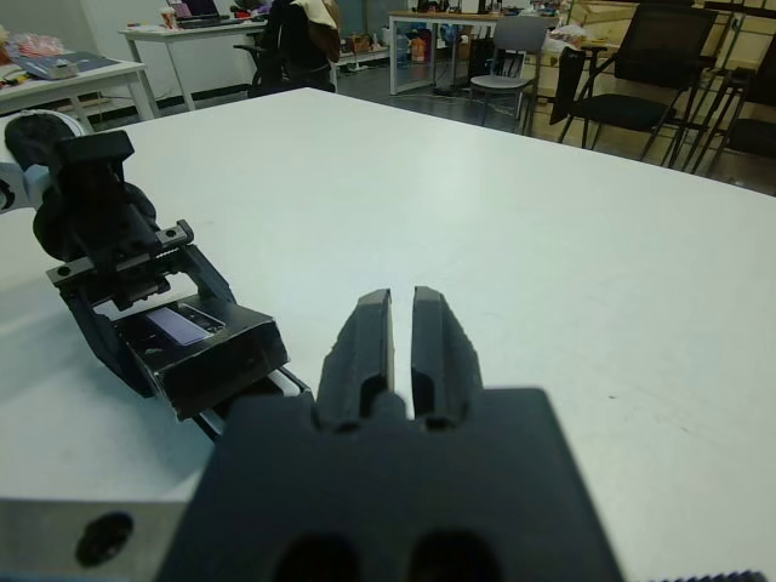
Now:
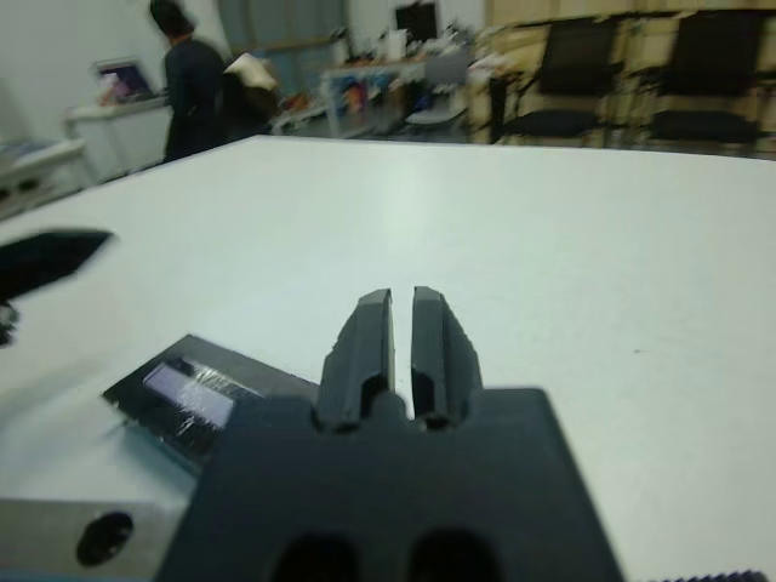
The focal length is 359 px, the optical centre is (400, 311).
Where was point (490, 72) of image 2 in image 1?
[566, 43]
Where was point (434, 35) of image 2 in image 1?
out of view
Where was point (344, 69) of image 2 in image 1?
[413, 17]
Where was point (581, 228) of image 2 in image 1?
[599, 252]
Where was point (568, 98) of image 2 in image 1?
[645, 86]
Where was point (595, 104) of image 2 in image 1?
[673, 98]
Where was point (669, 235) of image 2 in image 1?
[685, 277]
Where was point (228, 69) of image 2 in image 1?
[295, 1]
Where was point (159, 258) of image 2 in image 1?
[195, 209]
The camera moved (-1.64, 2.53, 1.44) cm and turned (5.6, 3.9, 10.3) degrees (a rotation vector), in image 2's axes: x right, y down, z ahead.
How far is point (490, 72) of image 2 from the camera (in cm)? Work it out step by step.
Same point in image 1: (566, 43)
Lens distortion: small
Without the rotation = (566, 43) rotated by (-5.6, -3.9, -10.3) degrees = (485, 79)
Disparity in y = 79 − 72 = 7 px, too small to triangulate
Depth ≈ 235.3 cm
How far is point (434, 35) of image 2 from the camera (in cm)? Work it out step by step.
Same point in image 1: out of view, so can't triangulate
Depth ≈ 332.5 cm
